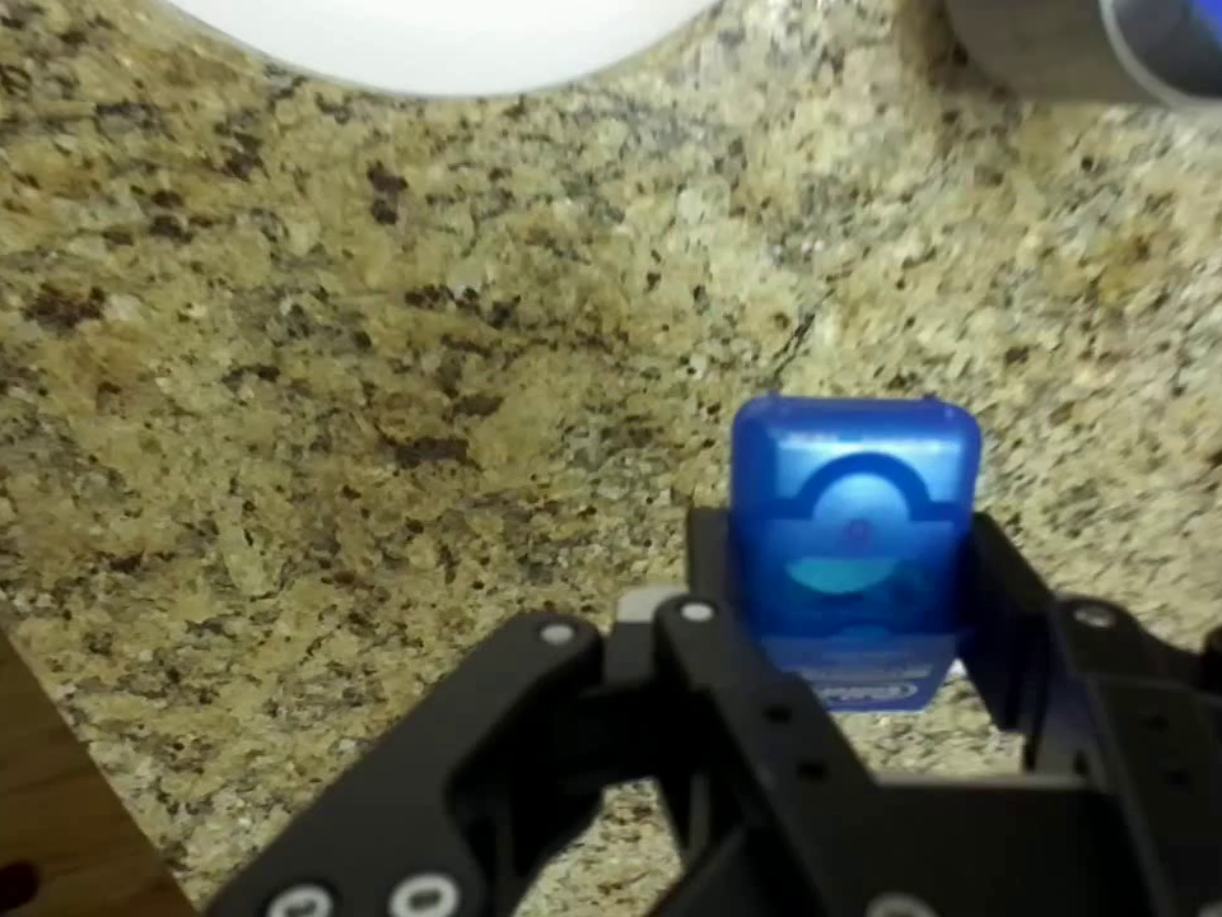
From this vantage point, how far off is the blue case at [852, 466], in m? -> 0.147 meters.
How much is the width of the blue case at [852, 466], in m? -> 0.037 meters.
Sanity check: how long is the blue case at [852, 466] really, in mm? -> 53 millimeters.
